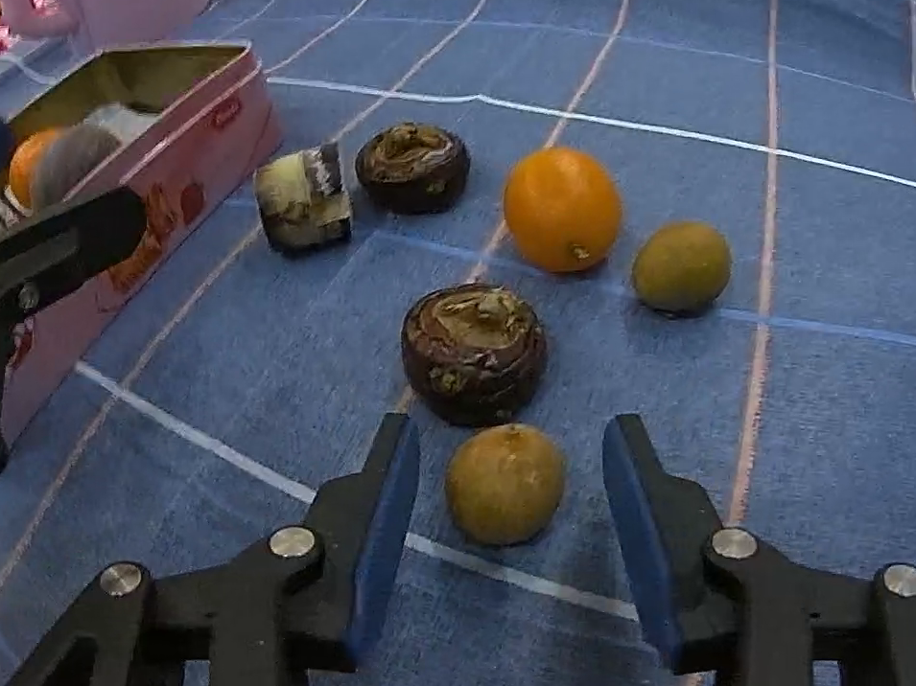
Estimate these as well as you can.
Which is narrower in reality: the brown fruit at (507, 471) or the smaller orange at (560, 194)? Format: JSON
Answer: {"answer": "brown fruit"}
With respect to the smaller orange at (560, 194), what is the relative position of the brown fruit at (507, 471) along the camera's left/right, up/down and forward/back axes? (Unit: centimetres) Count right and down and forward as positive. Format: JSON
Answer: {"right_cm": -1.5, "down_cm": 6.3, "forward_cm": -5.3}
